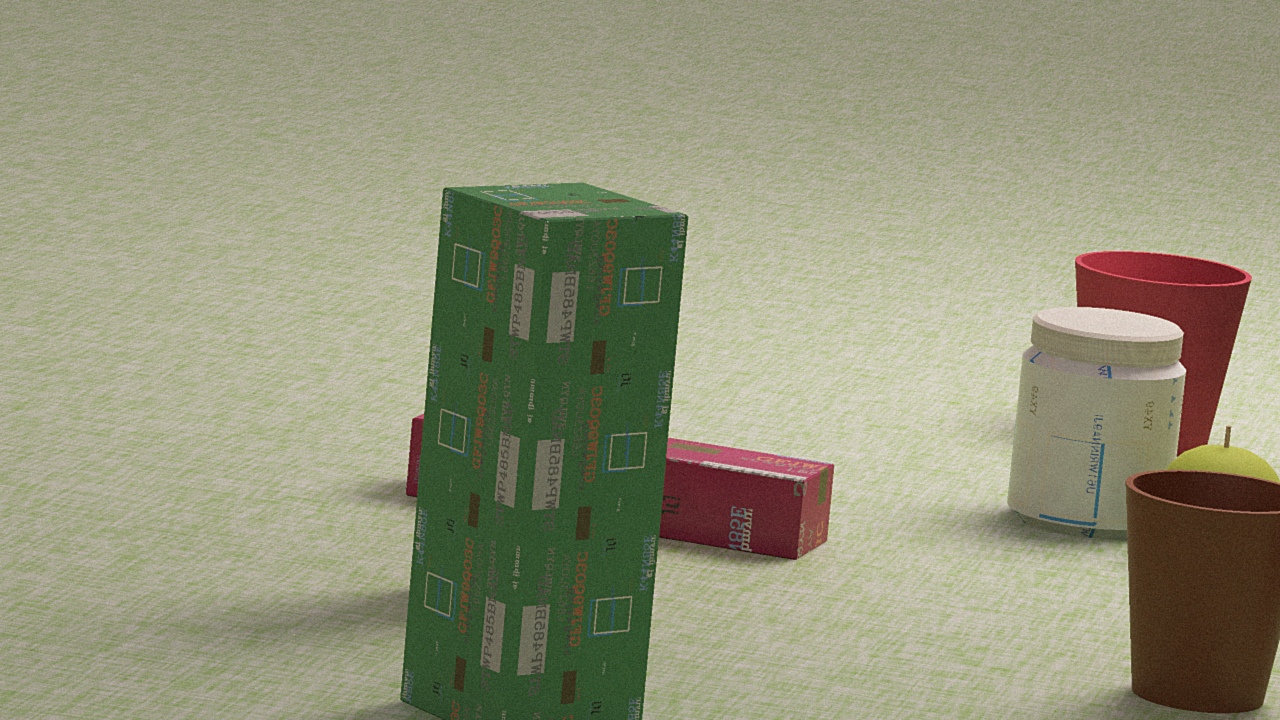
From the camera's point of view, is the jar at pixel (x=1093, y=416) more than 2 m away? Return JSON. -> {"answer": true}
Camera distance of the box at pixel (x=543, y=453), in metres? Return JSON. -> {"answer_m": 2.28}
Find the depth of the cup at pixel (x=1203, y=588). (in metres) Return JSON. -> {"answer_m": 2.43}
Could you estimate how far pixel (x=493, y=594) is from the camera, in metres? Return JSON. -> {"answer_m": 2.29}
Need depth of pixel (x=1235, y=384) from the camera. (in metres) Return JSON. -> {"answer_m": 3.18}
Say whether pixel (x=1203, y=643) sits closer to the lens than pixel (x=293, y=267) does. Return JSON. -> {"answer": true}
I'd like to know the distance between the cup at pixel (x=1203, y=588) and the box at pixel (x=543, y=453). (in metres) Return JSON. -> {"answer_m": 0.32}
